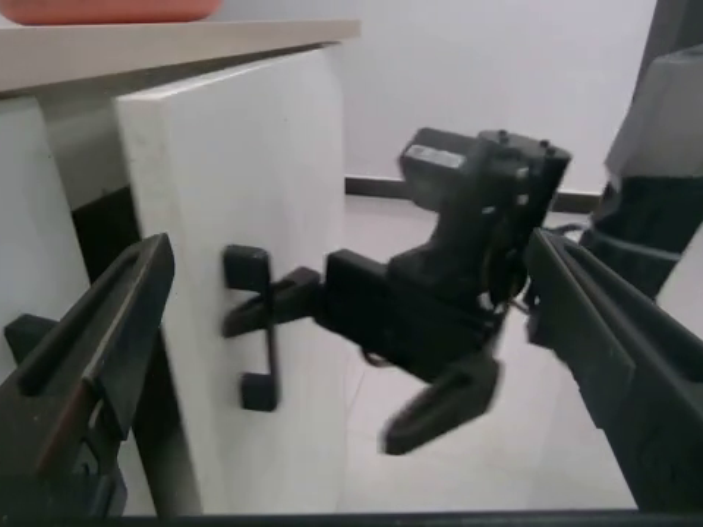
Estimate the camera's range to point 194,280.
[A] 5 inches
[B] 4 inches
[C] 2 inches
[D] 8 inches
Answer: [D] 8 inches
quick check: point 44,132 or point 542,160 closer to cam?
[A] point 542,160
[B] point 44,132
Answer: [B] point 44,132
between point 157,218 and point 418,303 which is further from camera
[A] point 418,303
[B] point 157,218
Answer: [A] point 418,303
